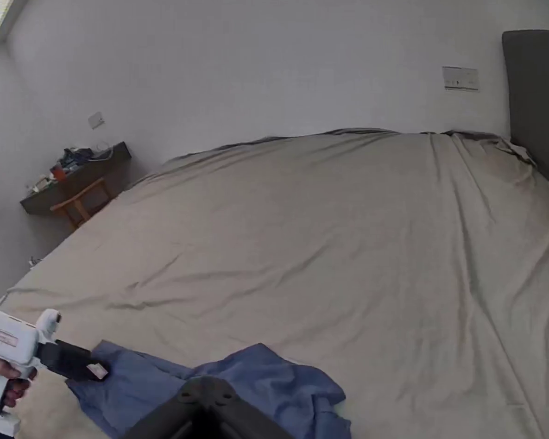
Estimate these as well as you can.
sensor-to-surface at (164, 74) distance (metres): 1.29
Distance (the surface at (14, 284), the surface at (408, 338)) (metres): 2.54
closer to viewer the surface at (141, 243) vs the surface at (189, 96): surface at (141, 243)
